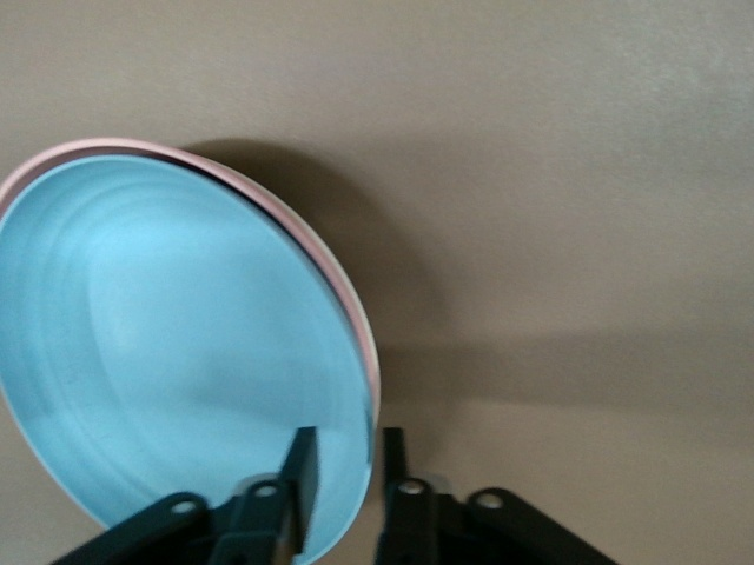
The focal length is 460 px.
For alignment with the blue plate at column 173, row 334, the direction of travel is left.
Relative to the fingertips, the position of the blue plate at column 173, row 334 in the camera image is higher.
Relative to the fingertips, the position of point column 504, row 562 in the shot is lower.
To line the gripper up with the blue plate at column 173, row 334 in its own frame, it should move 9.4 cm to the left and 2.6 cm up.
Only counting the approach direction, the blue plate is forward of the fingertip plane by 7.2 cm.
